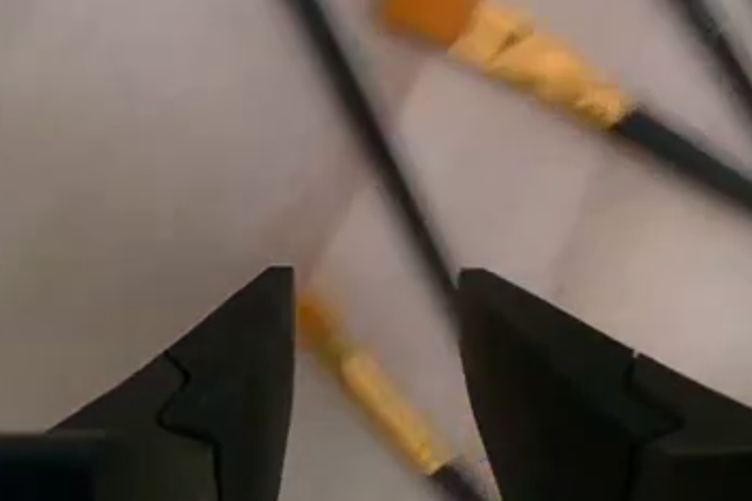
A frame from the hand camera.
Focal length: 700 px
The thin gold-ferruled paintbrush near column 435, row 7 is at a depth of 12.8 centimetres.
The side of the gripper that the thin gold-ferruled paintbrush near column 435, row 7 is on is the right.
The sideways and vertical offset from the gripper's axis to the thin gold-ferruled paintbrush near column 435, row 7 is 1.2 centimetres right and 4.2 centimetres up.
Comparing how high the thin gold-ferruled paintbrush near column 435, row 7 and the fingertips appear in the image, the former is higher.
